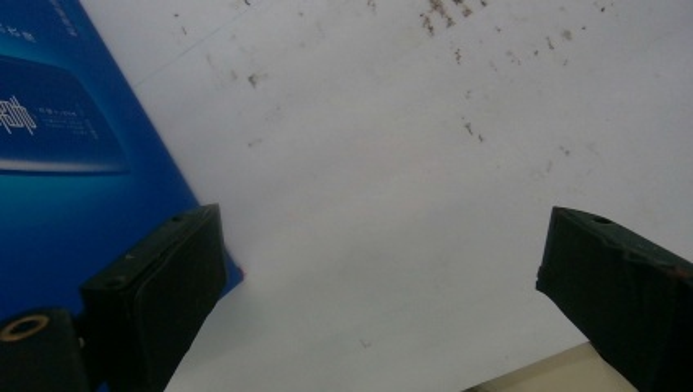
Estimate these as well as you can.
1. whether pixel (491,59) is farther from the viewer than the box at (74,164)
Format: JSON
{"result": true}
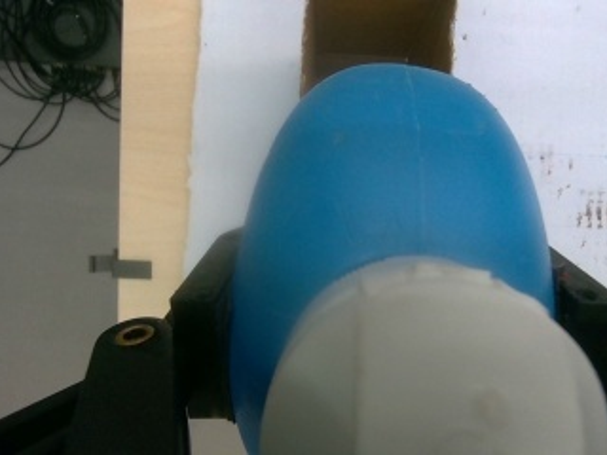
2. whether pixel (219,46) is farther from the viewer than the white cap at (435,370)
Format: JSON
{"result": true}
